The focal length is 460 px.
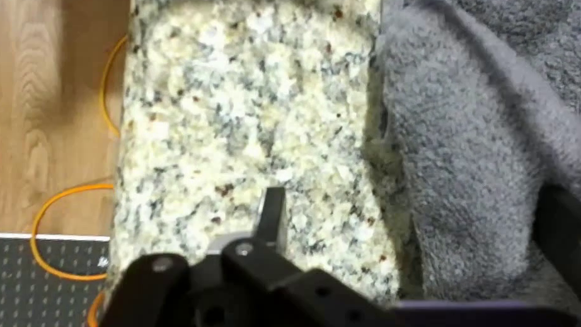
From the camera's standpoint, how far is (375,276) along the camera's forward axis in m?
0.226

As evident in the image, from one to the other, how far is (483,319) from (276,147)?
131mm

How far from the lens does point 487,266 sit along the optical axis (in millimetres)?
167

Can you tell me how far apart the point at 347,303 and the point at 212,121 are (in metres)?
0.128

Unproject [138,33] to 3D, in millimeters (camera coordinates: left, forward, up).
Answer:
(61, 192, 52)

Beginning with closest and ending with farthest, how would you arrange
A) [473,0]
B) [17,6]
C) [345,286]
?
[345,286], [473,0], [17,6]

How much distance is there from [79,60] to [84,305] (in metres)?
0.555

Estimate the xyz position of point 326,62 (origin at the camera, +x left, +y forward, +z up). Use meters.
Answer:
(-0.016, 0.206, 0.045)

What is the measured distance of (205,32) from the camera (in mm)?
194

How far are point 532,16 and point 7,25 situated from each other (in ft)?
3.632

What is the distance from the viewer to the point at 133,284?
103mm

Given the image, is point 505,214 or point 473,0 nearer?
point 505,214

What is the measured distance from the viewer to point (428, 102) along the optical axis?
169mm

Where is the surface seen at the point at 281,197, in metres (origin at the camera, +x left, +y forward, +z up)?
(0.003, 0.146, -0.011)

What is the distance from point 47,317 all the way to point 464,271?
3.756ft

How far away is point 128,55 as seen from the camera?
7.69 inches

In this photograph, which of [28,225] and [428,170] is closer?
[428,170]

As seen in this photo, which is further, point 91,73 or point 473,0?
point 91,73

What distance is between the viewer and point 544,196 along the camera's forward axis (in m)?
0.150

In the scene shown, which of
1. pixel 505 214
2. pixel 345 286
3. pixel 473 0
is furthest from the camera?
pixel 473 0

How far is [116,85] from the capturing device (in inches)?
42.63

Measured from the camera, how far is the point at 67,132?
42.38 inches

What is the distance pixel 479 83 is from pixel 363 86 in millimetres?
58
